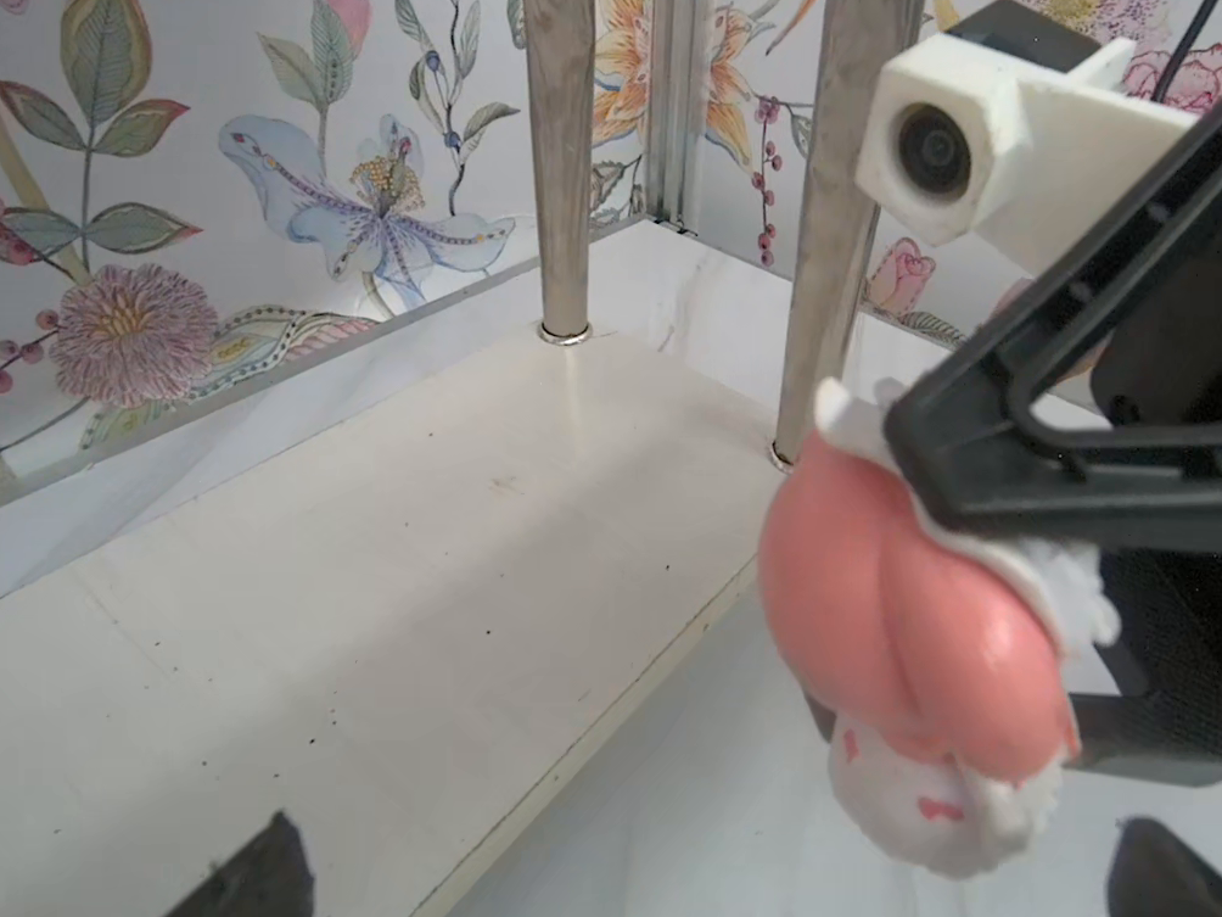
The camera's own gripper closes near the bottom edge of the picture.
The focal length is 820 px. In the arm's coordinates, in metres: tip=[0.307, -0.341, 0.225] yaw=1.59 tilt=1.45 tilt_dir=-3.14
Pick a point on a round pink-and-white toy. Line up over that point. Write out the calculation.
Round pink-and-white toy: at (897, 630)
Spot straight below the gripper: below the image
Gap right in the image ≈ 0.019 m
Gap up in the image ≈ 0.014 m
Image right, in the arm's axes = (cos(yaw), sin(yaw)) = (cos(1.59), sin(1.59)) = (-0.019, 1.000)
Image up, in the arm's axes = (-sin(yaw), cos(yaw)) = (-1.000, -0.019)
Move = gap right · image right + gap up · image up = 0.019 · (-0.019, 1.000) + 0.014 · (-1.000, -0.019) = (-0.014, 0.019) m
New position = tip + move = (0.307, -0.341) + (-0.014, 0.019) = (0.293, -0.322) m
Distance to move = √((-0.014)² + 0.019²) = 0.024 m
Lined up already (within 0.02 m)? 0.024 ≥ 0.02, so no
